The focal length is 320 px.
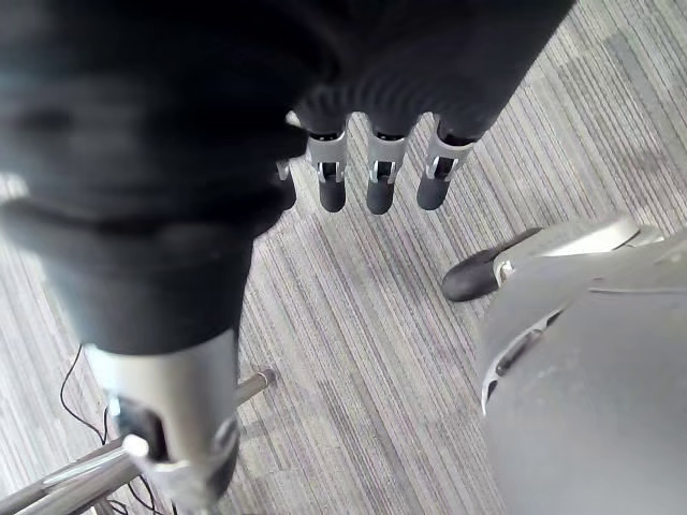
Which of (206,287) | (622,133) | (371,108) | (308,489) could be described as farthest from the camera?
(308,489)

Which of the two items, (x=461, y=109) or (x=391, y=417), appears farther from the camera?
(x=391, y=417)

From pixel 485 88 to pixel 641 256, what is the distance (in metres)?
0.100

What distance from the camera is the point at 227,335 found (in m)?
0.071

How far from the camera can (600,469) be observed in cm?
9.1

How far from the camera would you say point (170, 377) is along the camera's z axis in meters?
0.068

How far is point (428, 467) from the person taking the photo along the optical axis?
24.41 inches

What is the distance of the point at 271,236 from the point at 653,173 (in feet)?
2.193

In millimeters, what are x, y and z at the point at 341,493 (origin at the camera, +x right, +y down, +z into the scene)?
(13, 465, 677)

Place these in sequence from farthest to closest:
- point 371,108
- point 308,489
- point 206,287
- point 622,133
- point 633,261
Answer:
point 308,489, point 622,133, point 633,261, point 371,108, point 206,287

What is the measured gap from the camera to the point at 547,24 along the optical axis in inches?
2.44

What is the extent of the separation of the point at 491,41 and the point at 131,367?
97mm

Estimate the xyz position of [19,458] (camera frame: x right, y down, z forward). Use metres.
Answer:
(-1.026, 0.613, 1.025)

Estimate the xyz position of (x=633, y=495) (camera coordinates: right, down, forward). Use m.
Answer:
(0.077, 0.058, 0.081)

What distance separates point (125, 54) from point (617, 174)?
2.251 ft

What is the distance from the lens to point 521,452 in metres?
0.122

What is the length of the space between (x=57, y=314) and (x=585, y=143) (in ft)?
4.291

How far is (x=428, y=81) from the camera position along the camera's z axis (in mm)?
73

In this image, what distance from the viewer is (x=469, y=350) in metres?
0.585

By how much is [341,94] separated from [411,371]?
0.609m

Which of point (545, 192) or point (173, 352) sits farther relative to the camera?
point (545, 192)

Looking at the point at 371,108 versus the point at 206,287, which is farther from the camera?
the point at 371,108

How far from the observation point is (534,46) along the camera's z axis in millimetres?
68
